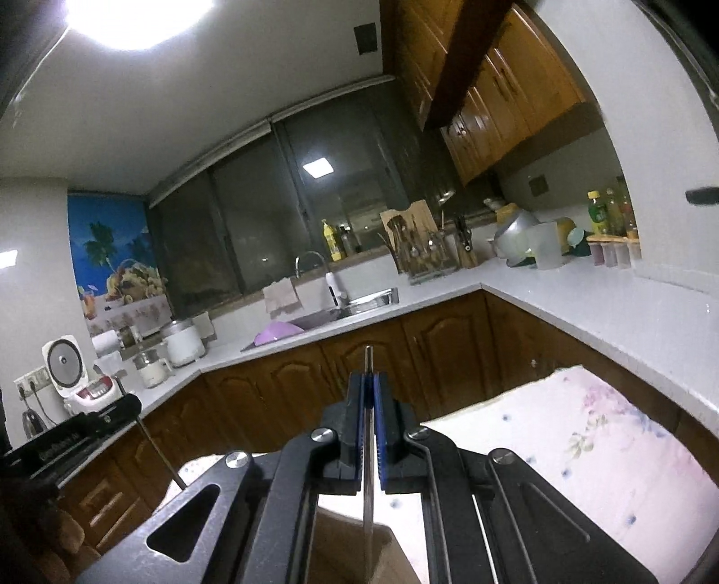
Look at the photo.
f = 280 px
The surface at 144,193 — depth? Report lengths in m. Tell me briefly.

Seen from the camera, the surface at 144,193 lies at a depth of 1.699 m.

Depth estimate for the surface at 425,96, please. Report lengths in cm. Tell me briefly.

The depth of the surface at 425,96 is 111.4 cm.

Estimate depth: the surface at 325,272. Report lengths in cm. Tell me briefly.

The surface at 325,272 lies at roughly 161.1 cm from the camera.

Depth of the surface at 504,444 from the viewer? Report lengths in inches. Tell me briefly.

The camera is separated from the surface at 504,444 by 11.8 in.

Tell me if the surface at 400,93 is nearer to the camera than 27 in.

no

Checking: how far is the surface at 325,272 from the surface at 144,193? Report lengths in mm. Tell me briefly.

The distance separating the surface at 325,272 and the surface at 144,193 is roughly 1898 mm.

